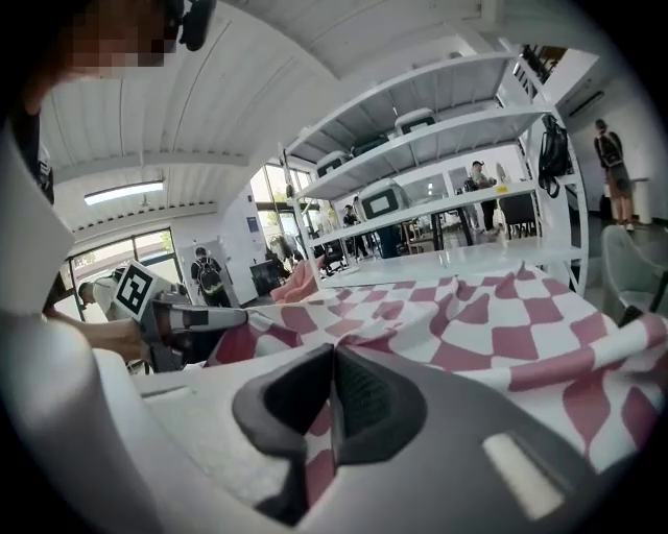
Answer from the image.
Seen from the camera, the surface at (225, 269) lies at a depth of 3.33 m.
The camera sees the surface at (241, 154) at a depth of 2.20 m.
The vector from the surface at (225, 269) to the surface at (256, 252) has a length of 1.20 m.
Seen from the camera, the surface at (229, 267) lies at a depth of 3.70 m.
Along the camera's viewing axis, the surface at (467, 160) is 4.61 m out.
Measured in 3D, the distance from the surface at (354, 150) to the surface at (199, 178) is 3.12 m.
